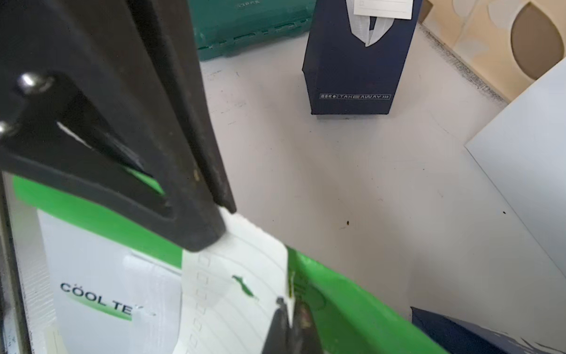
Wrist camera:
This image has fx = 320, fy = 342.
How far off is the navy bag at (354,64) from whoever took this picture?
40.8cm.

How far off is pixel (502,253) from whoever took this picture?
40.0cm.

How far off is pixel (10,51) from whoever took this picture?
7.1cm.

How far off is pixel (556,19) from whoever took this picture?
42.5cm.

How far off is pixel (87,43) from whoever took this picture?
7.1cm.

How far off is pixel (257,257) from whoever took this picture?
10.6cm.

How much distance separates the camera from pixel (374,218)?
40.3cm.

